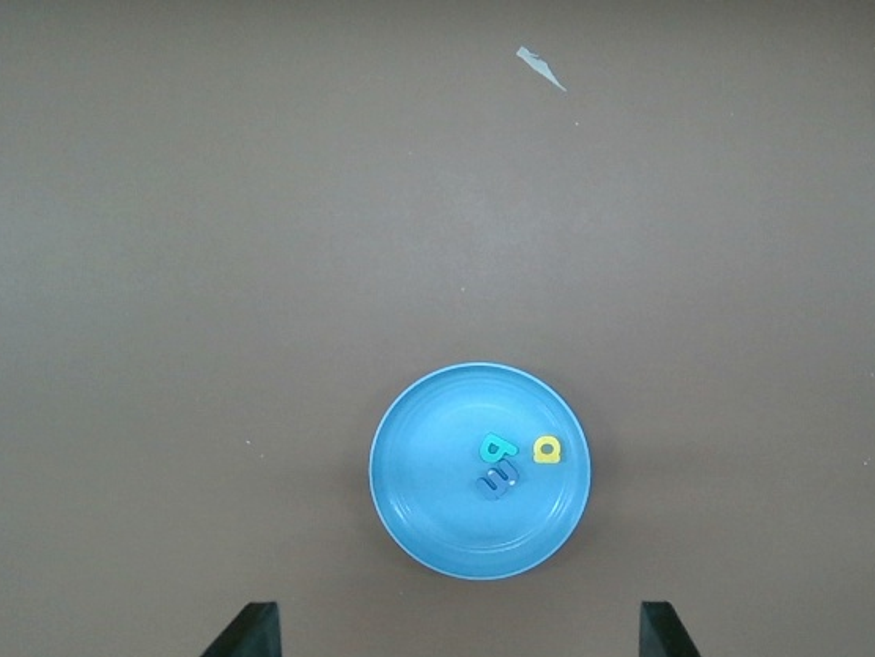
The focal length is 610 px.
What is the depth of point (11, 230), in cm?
54.9
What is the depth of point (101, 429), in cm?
56.7
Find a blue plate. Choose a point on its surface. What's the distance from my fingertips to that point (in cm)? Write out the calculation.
Where the fingertips would meet: at (462, 615), depth ≈ 16.4 cm
Blue plate: at (480, 503), depth ≈ 56.6 cm
Forward = object depth - fingertip depth = 56.6 - 16.4 = 40.2 cm
Right of the fingertips ≈ -0.8 cm
Down from the fingertips ≈ 4.7 cm
Distance = sqrt(forward^2 + right^2 + down^2) = sqrt(40.2^2 + (-0.8)^2 + 4.7^2) = 40.5 cm
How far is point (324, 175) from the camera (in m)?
0.543
